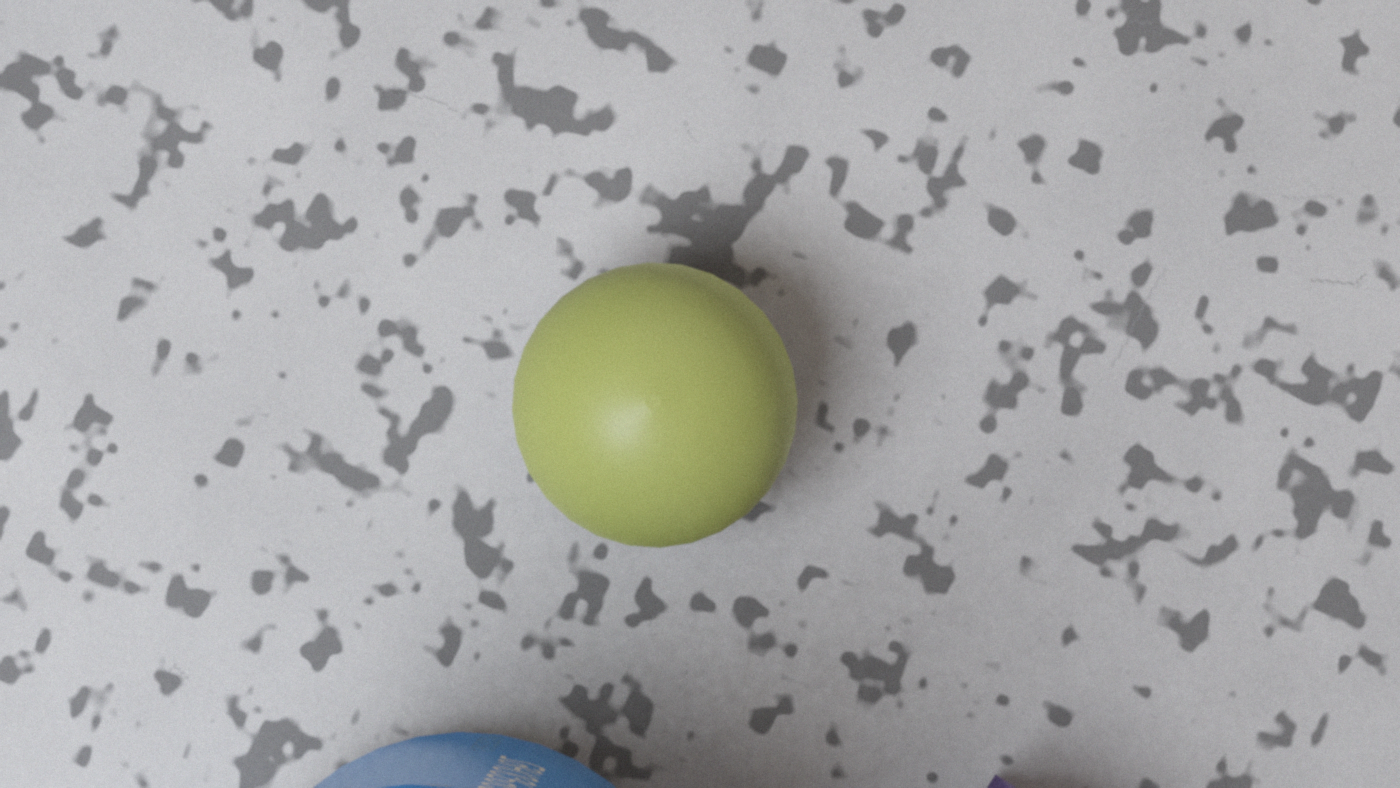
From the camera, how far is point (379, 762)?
0.464 m

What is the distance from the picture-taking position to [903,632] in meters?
0.511

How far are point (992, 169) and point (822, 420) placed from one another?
47 mm

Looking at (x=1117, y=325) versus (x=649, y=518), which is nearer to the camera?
(x=649, y=518)

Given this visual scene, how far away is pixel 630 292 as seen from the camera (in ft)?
1.570

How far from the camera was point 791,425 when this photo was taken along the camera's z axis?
0.486m

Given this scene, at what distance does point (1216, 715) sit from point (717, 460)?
94 mm

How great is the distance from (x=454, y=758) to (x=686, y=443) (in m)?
0.055

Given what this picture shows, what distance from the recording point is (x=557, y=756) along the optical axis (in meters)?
0.498

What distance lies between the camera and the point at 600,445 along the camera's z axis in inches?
18.60

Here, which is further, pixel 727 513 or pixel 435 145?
pixel 435 145

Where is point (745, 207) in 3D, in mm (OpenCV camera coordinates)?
(7, -29, 513)

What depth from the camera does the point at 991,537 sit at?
20.14 inches

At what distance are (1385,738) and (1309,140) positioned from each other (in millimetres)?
92

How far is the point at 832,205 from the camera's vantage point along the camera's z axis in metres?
0.513

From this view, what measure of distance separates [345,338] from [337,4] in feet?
0.169

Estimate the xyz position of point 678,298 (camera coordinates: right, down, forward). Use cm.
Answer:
(-0.3, -1.4, 47.7)

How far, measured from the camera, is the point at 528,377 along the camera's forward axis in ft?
1.580

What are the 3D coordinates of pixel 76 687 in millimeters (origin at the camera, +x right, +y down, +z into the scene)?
(-95, 45, 511)

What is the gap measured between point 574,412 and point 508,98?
6.4 centimetres
